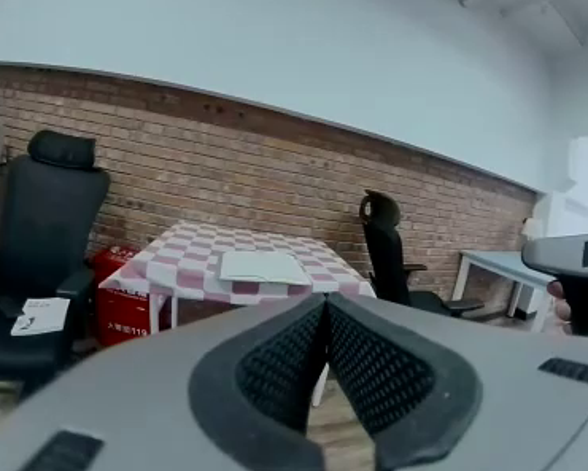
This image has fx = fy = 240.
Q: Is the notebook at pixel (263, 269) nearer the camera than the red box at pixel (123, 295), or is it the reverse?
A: The notebook
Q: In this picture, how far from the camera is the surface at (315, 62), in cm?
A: Approx. 105.0 cm
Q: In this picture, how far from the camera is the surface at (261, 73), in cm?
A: Approx. 102.4 cm
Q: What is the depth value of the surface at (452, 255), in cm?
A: Approx. 171.9 cm
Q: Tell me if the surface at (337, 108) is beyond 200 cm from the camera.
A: No
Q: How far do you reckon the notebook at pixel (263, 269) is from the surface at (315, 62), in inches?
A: Approx. 42.0 in
